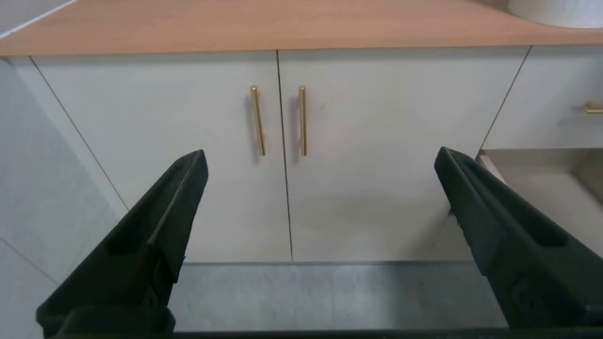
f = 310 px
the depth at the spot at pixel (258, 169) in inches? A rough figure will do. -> I'd estimate 26 inches.
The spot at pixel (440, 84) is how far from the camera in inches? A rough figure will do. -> Roughly 21 inches from the viewpoint.
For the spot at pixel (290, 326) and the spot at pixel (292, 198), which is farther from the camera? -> I'd go with the spot at pixel (290, 326).
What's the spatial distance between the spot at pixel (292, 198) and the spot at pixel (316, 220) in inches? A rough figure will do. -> Somewhere around 4 inches.
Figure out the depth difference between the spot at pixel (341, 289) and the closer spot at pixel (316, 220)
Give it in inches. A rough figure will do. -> The gap is 7 inches.
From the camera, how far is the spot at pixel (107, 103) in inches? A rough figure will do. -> I'd say 21 inches.
